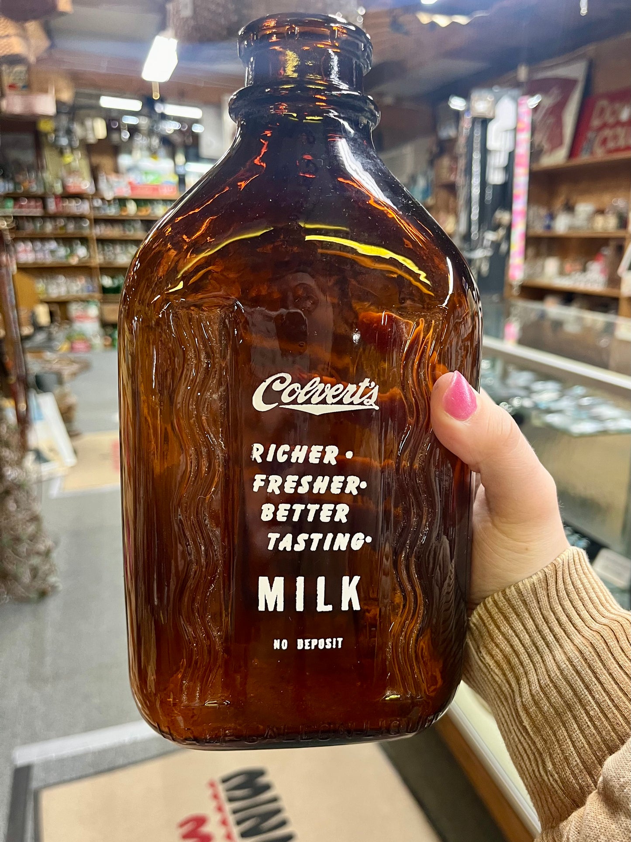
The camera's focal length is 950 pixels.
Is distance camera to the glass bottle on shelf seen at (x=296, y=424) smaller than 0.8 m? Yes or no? Yes
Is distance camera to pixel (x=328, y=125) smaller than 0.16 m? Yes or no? No
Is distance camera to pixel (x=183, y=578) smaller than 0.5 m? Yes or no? Yes
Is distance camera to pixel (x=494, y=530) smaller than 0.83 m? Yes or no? Yes
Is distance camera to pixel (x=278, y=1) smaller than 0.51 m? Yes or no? Yes
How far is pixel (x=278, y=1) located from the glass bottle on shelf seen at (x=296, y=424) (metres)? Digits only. 0.149
